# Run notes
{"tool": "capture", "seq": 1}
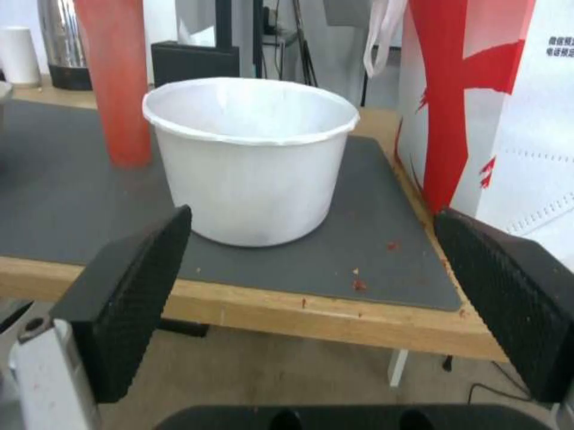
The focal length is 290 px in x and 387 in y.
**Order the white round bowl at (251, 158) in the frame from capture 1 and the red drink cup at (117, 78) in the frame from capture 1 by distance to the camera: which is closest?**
The white round bowl is closer to the camera.

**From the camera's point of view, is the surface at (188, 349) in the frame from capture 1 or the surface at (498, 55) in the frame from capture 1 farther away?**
My answer is the surface at (188, 349) in the frame from capture 1.

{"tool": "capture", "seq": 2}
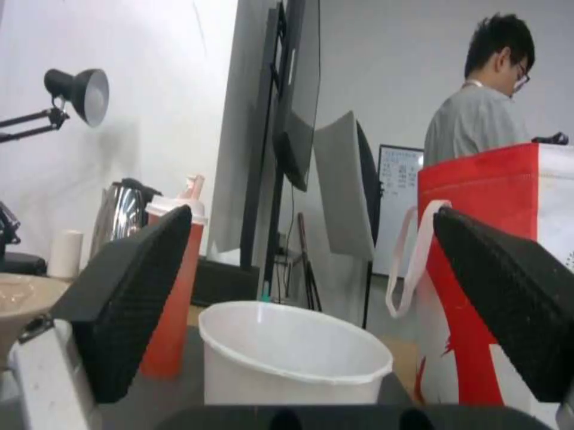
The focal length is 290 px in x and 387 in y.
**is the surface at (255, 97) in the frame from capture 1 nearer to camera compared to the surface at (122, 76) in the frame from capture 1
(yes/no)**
No

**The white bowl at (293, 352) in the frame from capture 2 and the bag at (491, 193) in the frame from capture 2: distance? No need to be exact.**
30 centimetres or so.

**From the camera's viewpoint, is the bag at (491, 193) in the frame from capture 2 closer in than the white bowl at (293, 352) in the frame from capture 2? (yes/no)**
Yes

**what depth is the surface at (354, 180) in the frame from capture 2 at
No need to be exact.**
The camera is 173 centimetres from the surface at (354, 180) in the frame from capture 2.

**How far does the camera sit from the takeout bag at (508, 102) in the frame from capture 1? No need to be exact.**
Roughly 23 centimetres.

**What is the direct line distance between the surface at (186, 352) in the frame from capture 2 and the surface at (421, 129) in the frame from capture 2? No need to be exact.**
About 300 centimetres.

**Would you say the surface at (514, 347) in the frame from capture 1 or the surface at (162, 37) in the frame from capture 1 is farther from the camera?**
It would be the surface at (162, 37) in the frame from capture 1.

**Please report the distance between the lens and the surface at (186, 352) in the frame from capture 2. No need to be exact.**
It's about 50 centimetres away.

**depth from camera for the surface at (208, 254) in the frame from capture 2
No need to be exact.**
The depth is 92 centimetres.

